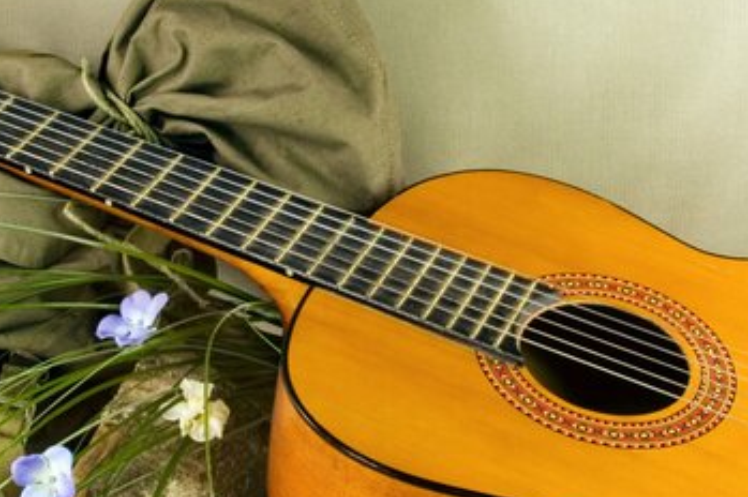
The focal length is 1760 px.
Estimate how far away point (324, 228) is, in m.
0.949
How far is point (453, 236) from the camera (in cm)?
97.1
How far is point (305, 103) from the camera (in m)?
0.995
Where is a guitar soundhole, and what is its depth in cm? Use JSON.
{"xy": [605, 358], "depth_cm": 90.9}
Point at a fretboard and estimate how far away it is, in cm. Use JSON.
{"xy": [206, 202], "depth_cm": 95.5}
